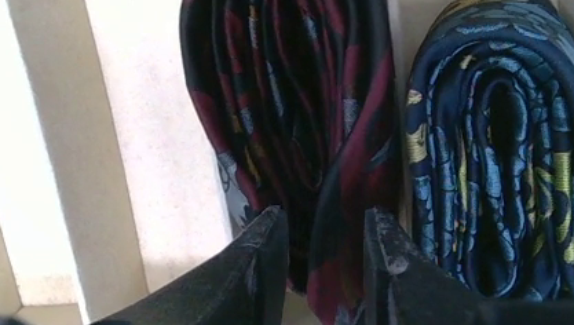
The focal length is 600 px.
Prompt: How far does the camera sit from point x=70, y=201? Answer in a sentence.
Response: The range from the camera to point x=70, y=201 is 0.214 meters.

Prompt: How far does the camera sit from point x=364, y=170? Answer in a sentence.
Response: The range from the camera to point x=364, y=170 is 0.156 meters.

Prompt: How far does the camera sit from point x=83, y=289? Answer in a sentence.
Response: The range from the camera to point x=83, y=289 is 0.219 meters.

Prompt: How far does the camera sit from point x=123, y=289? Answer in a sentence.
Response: The range from the camera to point x=123, y=289 is 0.242 meters.

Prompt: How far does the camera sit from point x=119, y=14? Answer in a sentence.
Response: The range from the camera to point x=119, y=14 is 0.227 meters.

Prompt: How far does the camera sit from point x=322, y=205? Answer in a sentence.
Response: The range from the camera to point x=322, y=205 is 0.158 meters.

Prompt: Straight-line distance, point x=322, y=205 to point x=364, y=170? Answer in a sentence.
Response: Taking depth into account, point x=322, y=205 and point x=364, y=170 are 0.014 meters apart.

